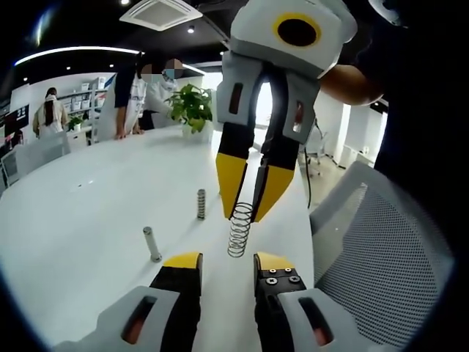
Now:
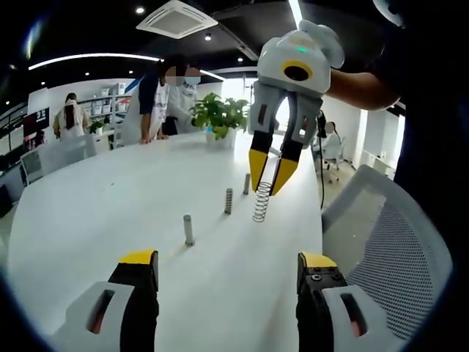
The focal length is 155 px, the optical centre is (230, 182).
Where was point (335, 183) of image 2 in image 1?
[316, 178]
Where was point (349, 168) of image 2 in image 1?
[331, 162]
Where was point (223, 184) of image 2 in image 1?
[197, 182]
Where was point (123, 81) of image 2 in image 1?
[103, 75]
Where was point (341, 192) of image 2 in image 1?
[331, 190]
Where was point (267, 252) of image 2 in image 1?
[250, 267]
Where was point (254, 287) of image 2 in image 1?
[236, 312]
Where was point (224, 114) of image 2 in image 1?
[201, 106]
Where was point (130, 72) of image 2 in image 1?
[111, 65]
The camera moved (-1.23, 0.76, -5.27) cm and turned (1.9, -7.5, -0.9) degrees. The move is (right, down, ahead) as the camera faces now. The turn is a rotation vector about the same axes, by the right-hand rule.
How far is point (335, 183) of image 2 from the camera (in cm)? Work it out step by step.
Match in image 1: (316, 178)
Lens distortion: too large to triangulate
Estimated depth ≈ 251.9 cm
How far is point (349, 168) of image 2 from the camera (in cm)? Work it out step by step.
Match in image 1: (331, 162)
Lens distortion: too large to triangulate
Estimated depth ≈ 358.6 cm
